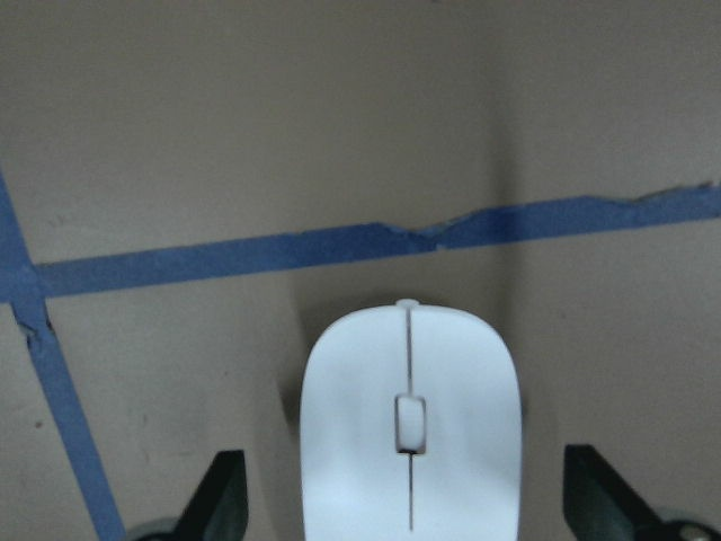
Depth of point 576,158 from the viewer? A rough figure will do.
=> 0.13 metres.
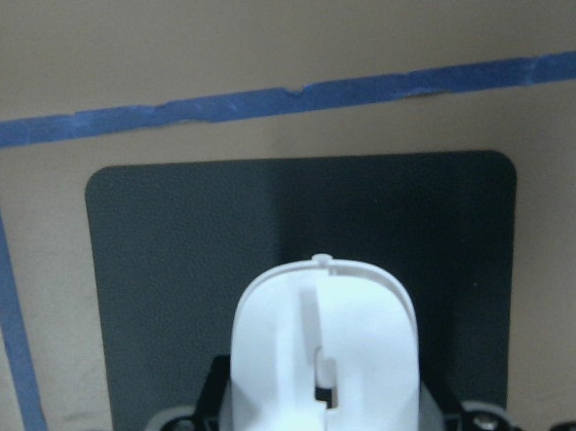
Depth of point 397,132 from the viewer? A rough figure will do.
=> 0.17 metres.
